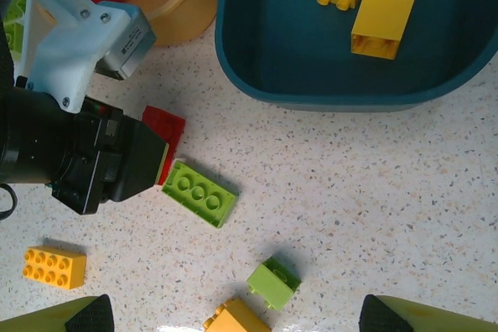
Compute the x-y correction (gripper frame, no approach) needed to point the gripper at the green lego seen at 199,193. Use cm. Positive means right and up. -2.9, -5.6
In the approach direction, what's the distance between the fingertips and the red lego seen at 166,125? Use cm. 21.3
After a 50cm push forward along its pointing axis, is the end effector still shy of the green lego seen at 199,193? No.
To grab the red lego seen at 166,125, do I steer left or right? left
